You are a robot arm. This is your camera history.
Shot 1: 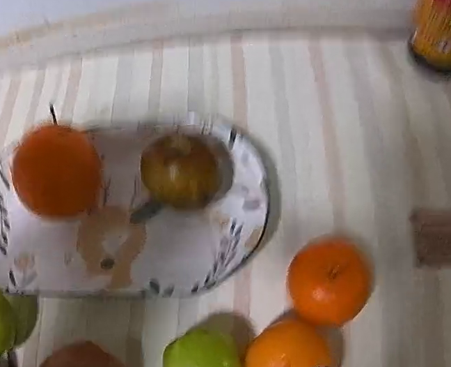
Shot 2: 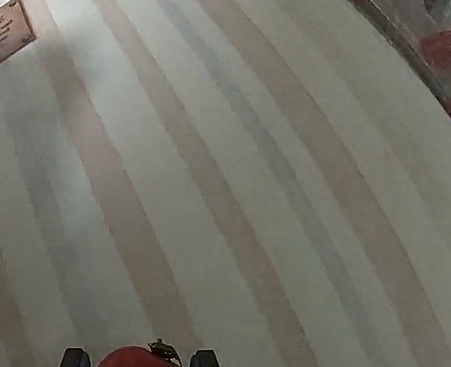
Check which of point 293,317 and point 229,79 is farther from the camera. Point 229,79
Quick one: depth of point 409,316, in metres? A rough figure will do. 0.14 metres
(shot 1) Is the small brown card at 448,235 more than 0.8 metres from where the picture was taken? No
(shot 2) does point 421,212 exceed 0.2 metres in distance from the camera No
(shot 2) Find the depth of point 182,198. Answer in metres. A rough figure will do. 0.17 metres
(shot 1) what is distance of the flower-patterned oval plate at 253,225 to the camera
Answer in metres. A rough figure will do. 0.33 metres
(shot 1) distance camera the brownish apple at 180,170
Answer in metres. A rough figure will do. 0.32 metres
